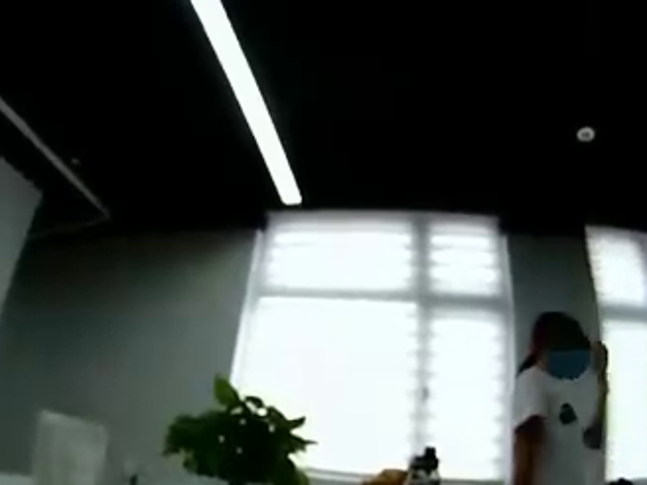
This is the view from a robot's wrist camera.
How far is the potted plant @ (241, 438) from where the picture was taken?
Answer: 0.87 m.
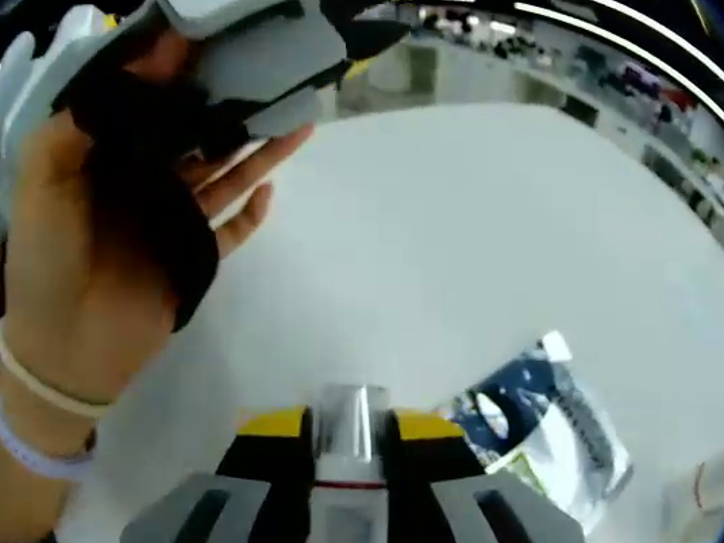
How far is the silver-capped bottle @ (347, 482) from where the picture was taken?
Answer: 0.08 m.
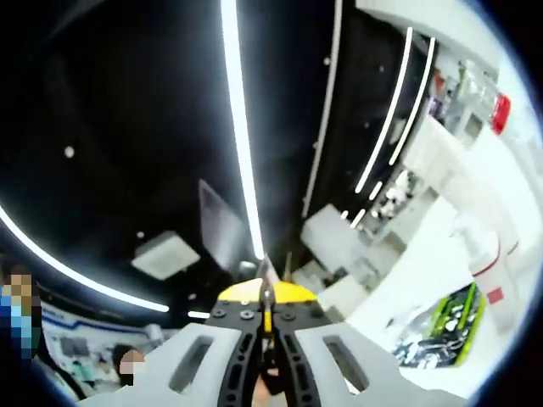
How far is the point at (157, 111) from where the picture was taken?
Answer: 1.44 m.
